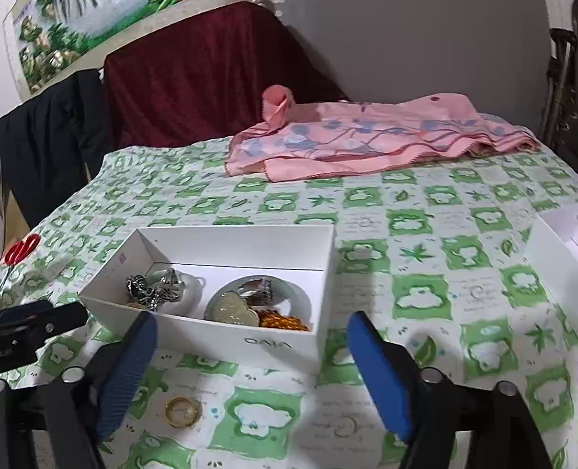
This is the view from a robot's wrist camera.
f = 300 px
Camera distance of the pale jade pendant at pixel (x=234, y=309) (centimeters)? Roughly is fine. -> 19 centimeters
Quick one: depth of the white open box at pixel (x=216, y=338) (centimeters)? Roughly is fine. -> 16 centimeters
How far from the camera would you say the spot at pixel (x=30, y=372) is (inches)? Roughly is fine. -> 6 inches
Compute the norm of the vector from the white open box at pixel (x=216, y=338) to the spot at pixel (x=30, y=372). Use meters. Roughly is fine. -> 0.20 meters
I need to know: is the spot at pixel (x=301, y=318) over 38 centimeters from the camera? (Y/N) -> N
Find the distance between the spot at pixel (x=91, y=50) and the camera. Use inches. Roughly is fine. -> 27 inches
